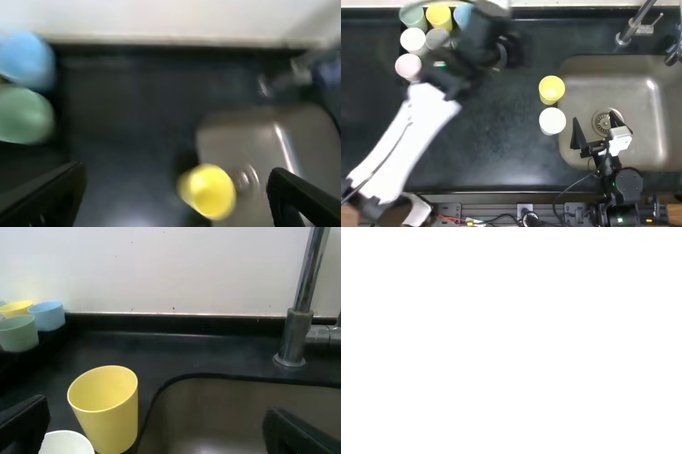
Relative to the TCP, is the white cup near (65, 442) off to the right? No
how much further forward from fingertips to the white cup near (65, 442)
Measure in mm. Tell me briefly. Around 97 millimetres forward.
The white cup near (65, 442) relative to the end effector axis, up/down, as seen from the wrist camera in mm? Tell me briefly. I'd say 161 millimetres down.
